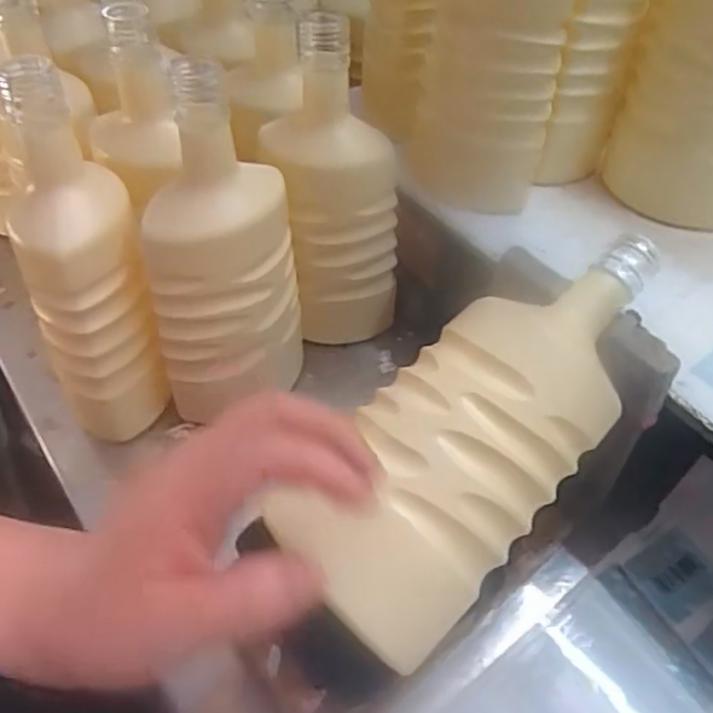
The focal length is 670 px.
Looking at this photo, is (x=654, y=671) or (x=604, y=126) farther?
(x=604, y=126)

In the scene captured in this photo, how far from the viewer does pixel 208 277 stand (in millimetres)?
395

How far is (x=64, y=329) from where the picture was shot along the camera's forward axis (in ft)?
1.32

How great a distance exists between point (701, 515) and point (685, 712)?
0.11 meters

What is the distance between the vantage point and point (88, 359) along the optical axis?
426mm

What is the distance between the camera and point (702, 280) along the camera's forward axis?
0.44 metres

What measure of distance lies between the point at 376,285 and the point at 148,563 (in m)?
0.31

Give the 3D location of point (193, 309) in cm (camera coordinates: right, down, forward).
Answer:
(-9.9, -3.1, 41.1)

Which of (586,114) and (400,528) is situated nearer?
(400,528)

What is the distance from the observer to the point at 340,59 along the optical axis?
0.39 metres

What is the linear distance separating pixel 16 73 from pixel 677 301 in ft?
1.33

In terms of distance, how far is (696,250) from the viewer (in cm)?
45.9

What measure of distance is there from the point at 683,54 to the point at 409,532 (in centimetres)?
35.0

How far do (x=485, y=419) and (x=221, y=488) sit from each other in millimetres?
140

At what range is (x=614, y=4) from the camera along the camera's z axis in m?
0.39

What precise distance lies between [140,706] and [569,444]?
243mm

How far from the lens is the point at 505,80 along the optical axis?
399mm

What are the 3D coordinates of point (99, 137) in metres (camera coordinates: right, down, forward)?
(-0.168, -0.146, 0.432)

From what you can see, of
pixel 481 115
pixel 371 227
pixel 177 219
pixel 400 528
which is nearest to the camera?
pixel 400 528

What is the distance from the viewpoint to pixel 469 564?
328mm

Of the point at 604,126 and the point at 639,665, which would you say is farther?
the point at 604,126

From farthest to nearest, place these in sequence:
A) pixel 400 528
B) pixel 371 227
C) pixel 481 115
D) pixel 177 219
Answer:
pixel 371 227
pixel 481 115
pixel 177 219
pixel 400 528

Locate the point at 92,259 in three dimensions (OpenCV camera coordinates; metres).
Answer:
(-0.149, -0.057, 0.381)
